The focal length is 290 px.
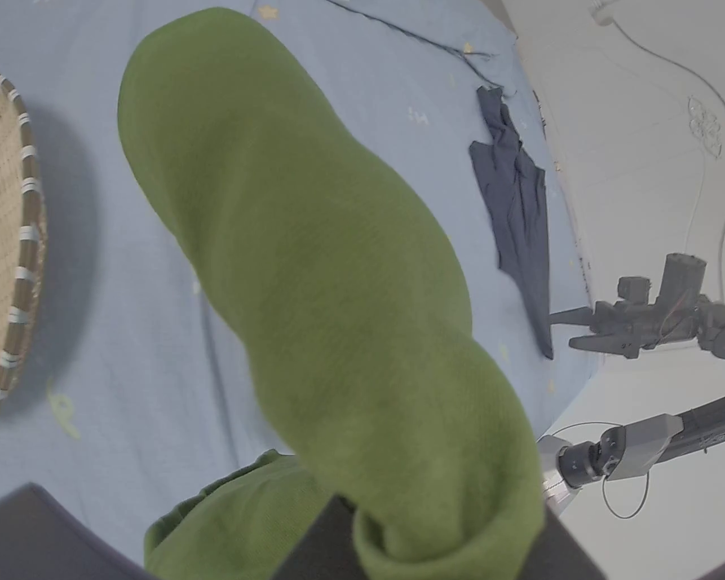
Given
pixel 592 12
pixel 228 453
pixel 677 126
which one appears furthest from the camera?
pixel 592 12

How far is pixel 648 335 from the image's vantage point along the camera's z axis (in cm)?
25.8

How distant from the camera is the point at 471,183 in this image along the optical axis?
20.68 inches

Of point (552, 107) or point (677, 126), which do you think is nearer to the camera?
point (677, 126)

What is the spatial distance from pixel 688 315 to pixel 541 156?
2.511 feet

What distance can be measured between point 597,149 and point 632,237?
0.342 metres

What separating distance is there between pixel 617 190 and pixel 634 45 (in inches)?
22.92

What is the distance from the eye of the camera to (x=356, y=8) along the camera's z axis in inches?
15.97

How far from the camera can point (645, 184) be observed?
1.983 ft

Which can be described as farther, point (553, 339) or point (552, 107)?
point (552, 107)

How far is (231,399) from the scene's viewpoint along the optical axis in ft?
0.880

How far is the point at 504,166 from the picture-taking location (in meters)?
0.584

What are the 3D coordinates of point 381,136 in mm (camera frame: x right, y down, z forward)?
(22, -234, 413)

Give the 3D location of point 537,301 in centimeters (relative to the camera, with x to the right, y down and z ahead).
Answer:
(37.6, 3.3, 56.2)

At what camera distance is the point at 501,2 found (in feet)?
3.210

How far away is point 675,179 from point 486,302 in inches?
31.46

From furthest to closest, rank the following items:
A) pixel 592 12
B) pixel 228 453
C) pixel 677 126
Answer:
1. pixel 592 12
2. pixel 677 126
3. pixel 228 453

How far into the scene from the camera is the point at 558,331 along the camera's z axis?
637 millimetres

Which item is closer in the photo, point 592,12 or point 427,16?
point 427,16

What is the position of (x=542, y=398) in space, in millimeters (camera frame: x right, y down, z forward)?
(383, 253, 551)

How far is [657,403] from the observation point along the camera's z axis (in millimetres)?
618

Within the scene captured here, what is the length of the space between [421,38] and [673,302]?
0.721m

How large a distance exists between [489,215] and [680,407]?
35.90 inches
